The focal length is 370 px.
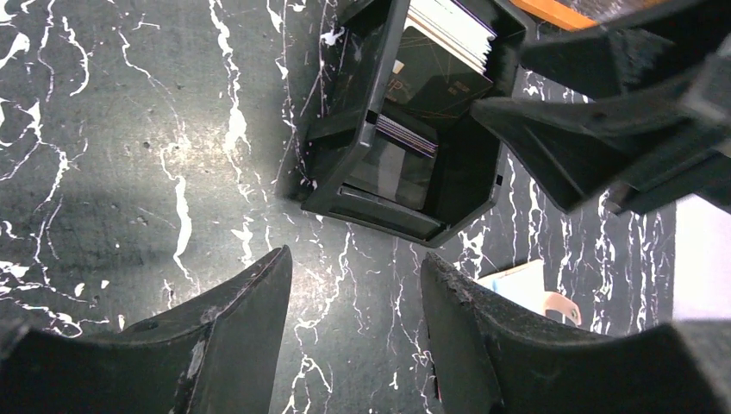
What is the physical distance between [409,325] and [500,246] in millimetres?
135

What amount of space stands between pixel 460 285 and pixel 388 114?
210 mm

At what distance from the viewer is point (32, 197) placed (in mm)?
191

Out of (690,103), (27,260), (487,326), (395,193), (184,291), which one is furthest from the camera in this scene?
(395,193)

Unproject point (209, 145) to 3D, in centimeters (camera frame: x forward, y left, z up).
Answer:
(23.5, 9.4, 4.1)

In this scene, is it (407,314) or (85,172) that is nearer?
(85,172)

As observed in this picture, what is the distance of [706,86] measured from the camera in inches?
4.37

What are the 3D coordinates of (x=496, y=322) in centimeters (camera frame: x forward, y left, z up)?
(7.6, -2.8, -2.3)

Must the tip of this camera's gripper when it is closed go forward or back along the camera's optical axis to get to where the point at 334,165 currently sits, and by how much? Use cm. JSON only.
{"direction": "forward", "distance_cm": 7.1}

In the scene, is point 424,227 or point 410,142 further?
point 410,142

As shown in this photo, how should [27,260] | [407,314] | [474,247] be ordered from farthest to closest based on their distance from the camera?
[474,247], [407,314], [27,260]

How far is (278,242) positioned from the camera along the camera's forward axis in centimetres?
26.2

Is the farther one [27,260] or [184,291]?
[184,291]

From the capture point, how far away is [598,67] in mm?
196

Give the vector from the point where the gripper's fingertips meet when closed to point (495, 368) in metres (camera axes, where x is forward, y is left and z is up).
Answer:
(-0.083, -0.027, -0.011)

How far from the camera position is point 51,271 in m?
0.197

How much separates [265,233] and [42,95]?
142 millimetres

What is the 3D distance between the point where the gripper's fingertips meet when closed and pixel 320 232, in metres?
0.132

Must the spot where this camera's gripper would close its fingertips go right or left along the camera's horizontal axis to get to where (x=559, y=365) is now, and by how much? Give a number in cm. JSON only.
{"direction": "right", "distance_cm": 2.8}

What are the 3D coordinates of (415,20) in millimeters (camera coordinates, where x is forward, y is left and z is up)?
(232, -35, 119)

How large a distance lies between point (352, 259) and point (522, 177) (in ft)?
0.732

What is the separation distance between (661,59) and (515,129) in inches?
2.75

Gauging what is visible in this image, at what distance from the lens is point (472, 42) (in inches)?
10.36

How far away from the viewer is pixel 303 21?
0.262m

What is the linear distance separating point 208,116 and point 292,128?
0.056 meters

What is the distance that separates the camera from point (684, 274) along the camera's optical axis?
638 millimetres

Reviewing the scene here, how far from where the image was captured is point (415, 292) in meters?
0.330
